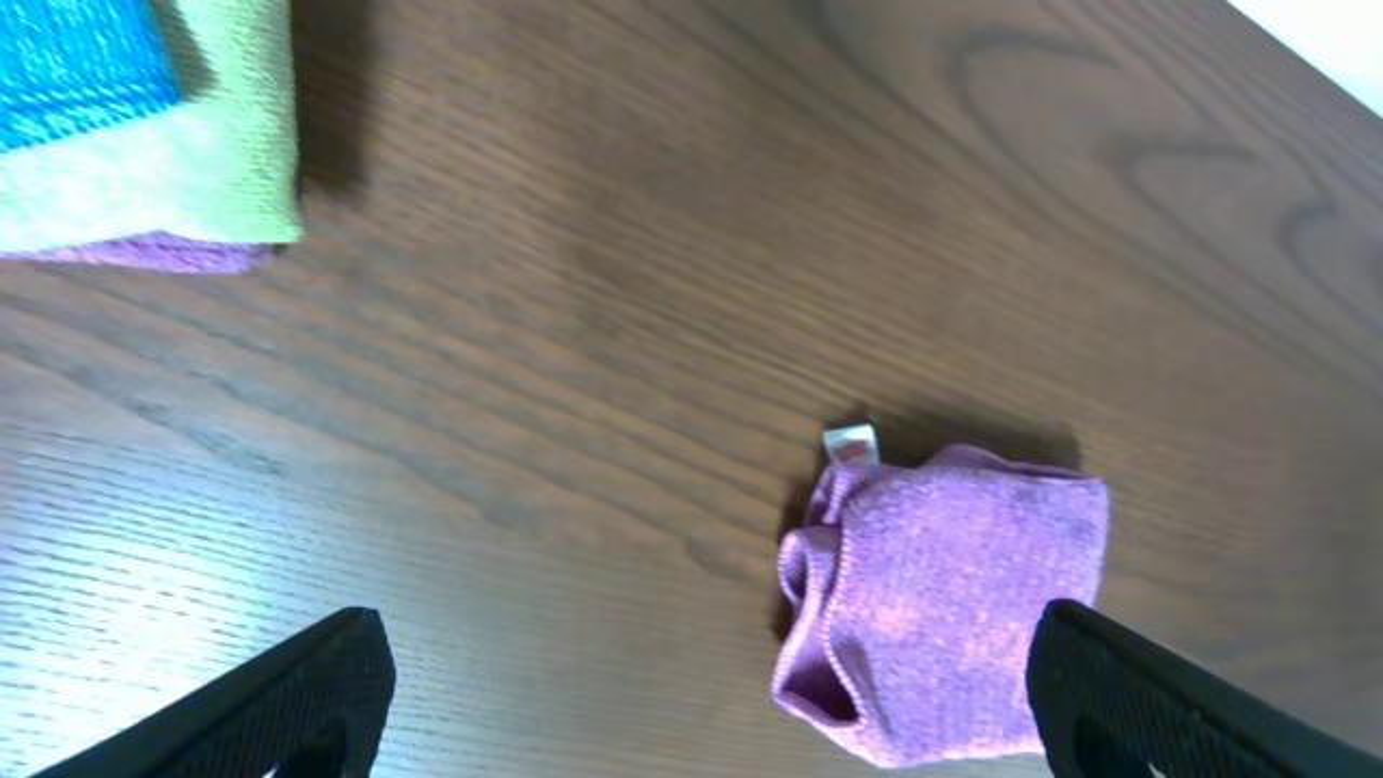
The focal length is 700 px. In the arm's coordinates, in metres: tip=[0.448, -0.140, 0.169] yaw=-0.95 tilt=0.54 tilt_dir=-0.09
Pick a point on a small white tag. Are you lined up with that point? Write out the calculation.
Small white tag: at (852, 444)
Spot straight below the gripper: (520, 455)
Error right in the image ≈ 0.134 m
Error up in the image ≈ 0.000 m
Image right, in the arm's axes = (cos(yaw), sin(yaw)) = (cos(-0.95), sin(-0.95)) = (0.582, -0.813)
Image up, in the arm's axes = (-sin(yaw), cos(yaw)) = (0.813, 0.582)
Move = error right · image right + error up · image up = 0.134 · (0.582, -0.813) + 0.000 · (0.813, 0.582) = (0.078, -0.109) m
Goal = tip + move = (0.448, -0.140) + (0.078, -0.109) = (0.526, -0.249) m
Length of the move = √(0.078² + (-0.109)²) = 0.134 m
Lined up (within 0.02 m)? 0.134 ≥ 0.02, so no
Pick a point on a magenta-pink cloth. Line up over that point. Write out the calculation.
Magenta-pink cloth: at (160, 251)
Spot straight below the gripper: (520, 455)
Error right in the image ≈ -0.100 m
Error up in the image ≈ 0.064 m
Image right, in the arm's axes = (cos(yaw), sin(yaw)) = (cos(-0.95), sin(-0.95)) = (0.582, -0.813)
Image up, in the arm's axes = (-sin(yaw), cos(yaw)) = (0.813, 0.582)
Move = error right · image right + error up · image up = -0.100 · (0.582, -0.813) + 0.064 · (0.813, 0.582) = (-0.006, 0.119) m
Goal = tip + move = (0.448, -0.140) + (-0.006, 0.119) = (0.442, -0.021) m
Length of the move = √((-0.006)² + 0.119²) = 0.119 m
Lined up already (within 0.02 m)? 0.119 ≥ 0.02, so no
